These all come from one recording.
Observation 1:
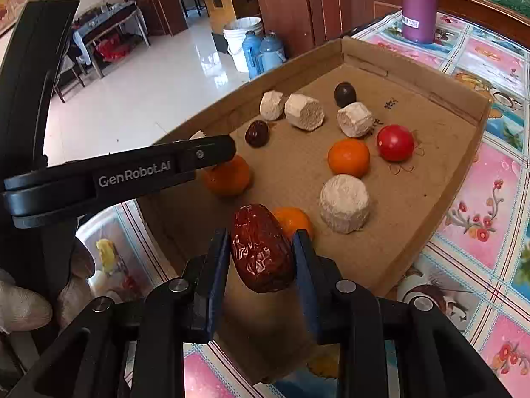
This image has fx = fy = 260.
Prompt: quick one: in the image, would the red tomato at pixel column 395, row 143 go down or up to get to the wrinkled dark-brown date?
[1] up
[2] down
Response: 2

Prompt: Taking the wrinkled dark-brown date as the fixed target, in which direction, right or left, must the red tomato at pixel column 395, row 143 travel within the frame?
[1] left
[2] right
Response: 1

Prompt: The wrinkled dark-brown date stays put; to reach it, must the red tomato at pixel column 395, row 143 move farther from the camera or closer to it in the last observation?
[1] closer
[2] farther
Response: 1

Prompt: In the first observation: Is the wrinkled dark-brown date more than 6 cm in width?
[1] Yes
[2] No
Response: 2

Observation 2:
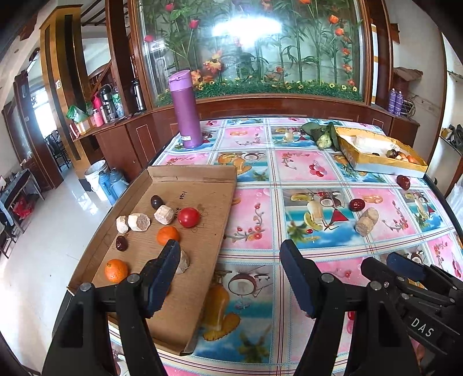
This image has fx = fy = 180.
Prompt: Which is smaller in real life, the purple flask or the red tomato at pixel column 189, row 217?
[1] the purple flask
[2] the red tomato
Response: 2

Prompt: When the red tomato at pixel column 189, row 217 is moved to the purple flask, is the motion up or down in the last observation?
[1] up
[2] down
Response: 1

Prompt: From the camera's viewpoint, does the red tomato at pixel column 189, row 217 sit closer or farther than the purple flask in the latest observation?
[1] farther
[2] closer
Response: 2

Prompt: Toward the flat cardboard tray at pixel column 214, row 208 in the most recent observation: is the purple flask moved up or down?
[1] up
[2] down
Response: 2

